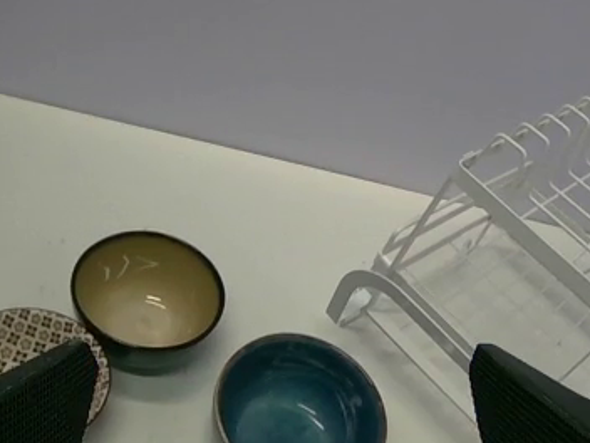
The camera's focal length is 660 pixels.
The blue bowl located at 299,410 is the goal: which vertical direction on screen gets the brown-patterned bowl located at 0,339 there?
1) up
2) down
2)
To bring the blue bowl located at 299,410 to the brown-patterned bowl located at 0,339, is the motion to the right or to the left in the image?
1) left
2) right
1)
